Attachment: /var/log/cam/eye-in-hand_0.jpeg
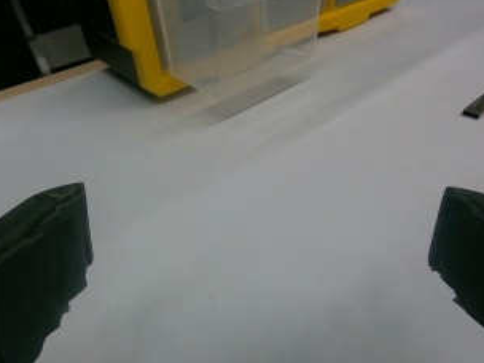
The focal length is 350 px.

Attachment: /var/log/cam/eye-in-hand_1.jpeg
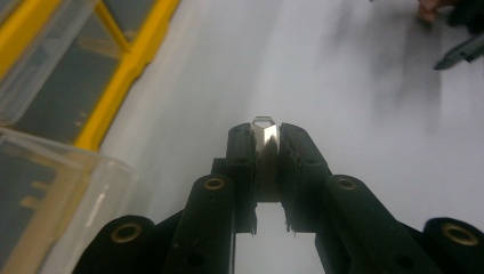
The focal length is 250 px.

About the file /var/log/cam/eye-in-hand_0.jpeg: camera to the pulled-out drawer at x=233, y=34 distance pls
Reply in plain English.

I'd say 9.7 inches.

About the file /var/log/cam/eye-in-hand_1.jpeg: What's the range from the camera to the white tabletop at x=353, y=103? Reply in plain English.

About 10.0 inches from the camera.

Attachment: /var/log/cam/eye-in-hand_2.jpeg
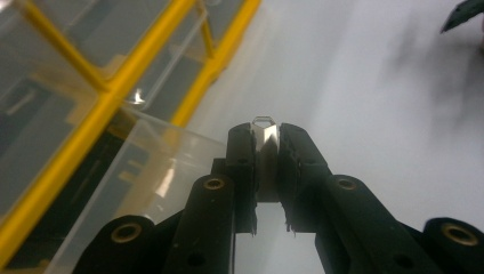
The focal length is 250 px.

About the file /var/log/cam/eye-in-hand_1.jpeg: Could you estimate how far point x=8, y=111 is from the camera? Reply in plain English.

About 5.8 inches.

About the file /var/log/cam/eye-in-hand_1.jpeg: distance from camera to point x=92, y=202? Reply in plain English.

It's 4.7 inches away.

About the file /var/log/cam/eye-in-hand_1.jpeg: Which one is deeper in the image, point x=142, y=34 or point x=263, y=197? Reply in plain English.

Point x=142, y=34 is farther.

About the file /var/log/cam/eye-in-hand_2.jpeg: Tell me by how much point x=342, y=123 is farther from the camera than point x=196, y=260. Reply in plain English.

It's 8.9 inches deeper.

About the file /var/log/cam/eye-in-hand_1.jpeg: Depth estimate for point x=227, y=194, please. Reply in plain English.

Looks like 2.7 inches.

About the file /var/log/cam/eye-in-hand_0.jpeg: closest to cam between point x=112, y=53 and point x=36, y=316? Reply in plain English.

The nearer one is point x=36, y=316.

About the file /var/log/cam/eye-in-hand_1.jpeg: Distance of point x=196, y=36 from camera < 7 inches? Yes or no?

no

